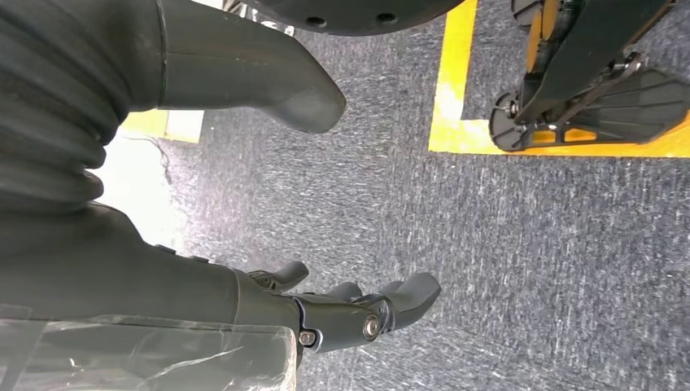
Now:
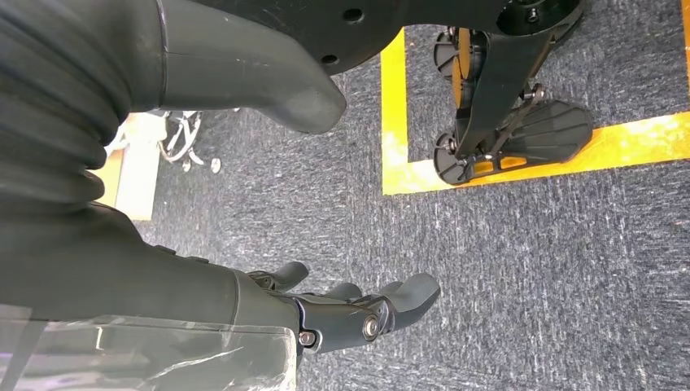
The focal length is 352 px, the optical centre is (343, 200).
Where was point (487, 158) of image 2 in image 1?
[551, 128]
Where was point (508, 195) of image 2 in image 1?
[565, 170]
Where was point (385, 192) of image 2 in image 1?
[430, 148]
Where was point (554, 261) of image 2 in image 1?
[602, 250]
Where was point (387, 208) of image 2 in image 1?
[431, 165]
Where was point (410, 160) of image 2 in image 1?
[463, 117]
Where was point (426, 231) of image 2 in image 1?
[468, 196]
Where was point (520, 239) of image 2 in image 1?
[569, 220]
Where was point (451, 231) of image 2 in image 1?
[495, 200]
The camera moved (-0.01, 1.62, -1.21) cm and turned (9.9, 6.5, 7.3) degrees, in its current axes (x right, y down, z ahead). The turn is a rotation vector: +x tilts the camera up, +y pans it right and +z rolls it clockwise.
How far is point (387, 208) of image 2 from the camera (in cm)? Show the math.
In image 1: (431, 165)
Lens distortion: small
Without the rotation = (431, 165) rotated by (-9.9, -6.5, -7.3) degrees = (388, 218)
Parallax in y = 218 - 208 = 10 px
Pixels from centre = 218 - 200 = 18 px
Depth = (focal length * move down - pixels from centre * move ahead) / parallax = (352 * 1.62 - 18 * (-1.21)) / 10 = (570.24 - (-21.78)) / 10 = 592.02 / 10 = 59.2 cm
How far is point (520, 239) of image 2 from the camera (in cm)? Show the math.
In image 1: (569, 220)
Lens distortion: small
Without the rotation = (569, 220) rotated by (-9.9, -6.5, -7.3) degrees = (524, 253)
Parallax in y = 253 - 239 = 14 px
Pixels from centre = 253 - 200 = 53 px
Depth = (focal length * move down - pixels from centre * move ahead) / parallax = (352 * 1.62 - 53 * (-1.21)) / 14 = (570.24 - (-64.13)) / 14 = 634.37 / 14 = 45.3 cm
